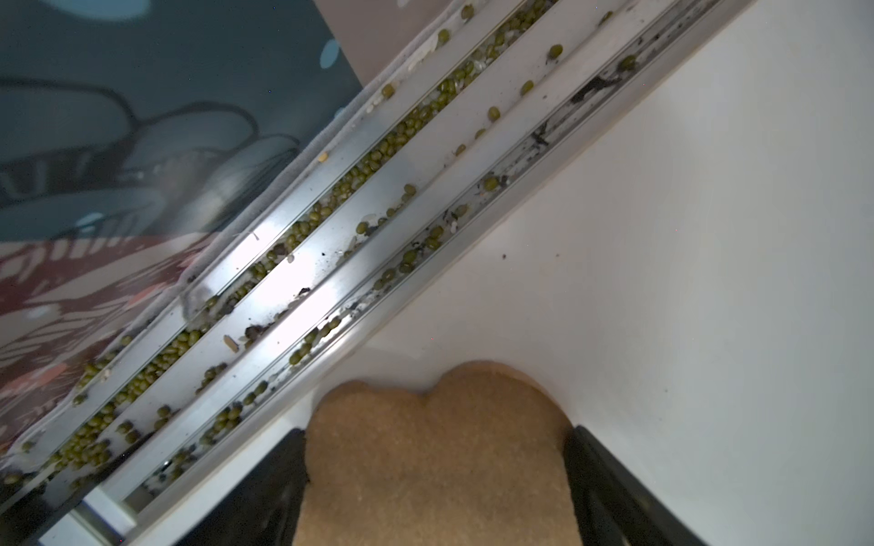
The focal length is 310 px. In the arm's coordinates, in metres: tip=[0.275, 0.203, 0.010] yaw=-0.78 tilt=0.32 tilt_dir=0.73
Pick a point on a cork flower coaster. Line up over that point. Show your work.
Cork flower coaster: pixel (435, 454)
Where the gripper would land: (432, 443)
Offset right in the picture ≈ 0.000 m
Offset up in the picture ≈ 0.000 m
Picture right, in the arm's axes = (cos(yaw), sin(yaw)) = (cos(-0.78), sin(-0.78)) = (0.711, -0.703)
Picture up, in the arm's axes = (-sin(yaw), cos(yaw)) = (0.703, 0.711)
Move = offset right * picture right + offset up * picture up = 0.000 * (0.711, -0.703) + 0.000 * (0.703, 0.711) = (0.000, 0.000) m
New position = tip + move = (0.275, 0.203) + (0.000, 0.000) = (0.275, 0.203) m
Distance to move = sqrt(0.000^2 + 0.000^2) = 0.000 m
Lined up already (within 0.02 m)? 0.000 < 0.02, so yes
